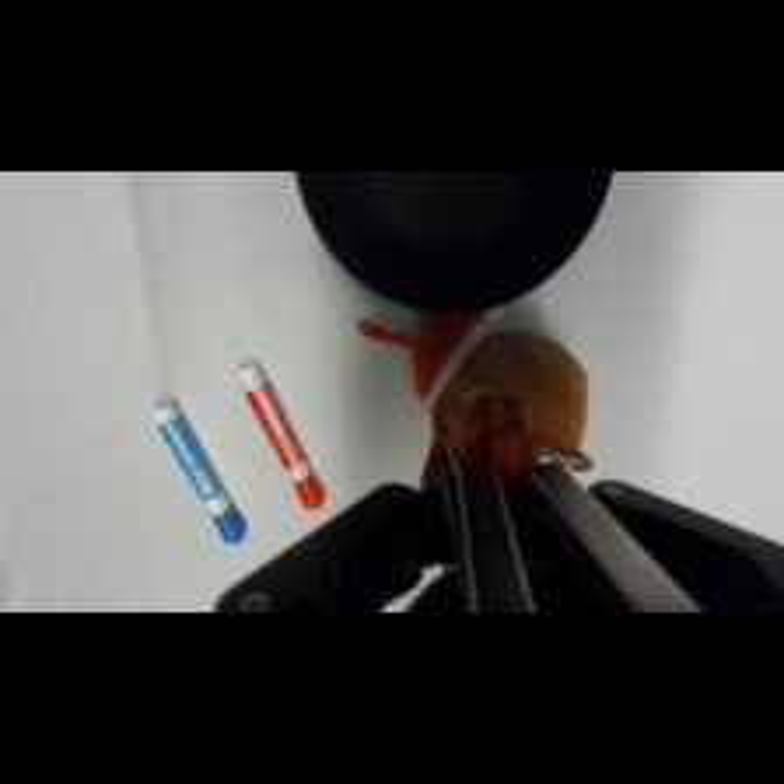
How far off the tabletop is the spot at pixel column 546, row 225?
3.0 cm

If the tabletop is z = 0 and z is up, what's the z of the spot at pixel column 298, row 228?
0.0 cm

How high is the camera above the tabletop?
31.6 cm

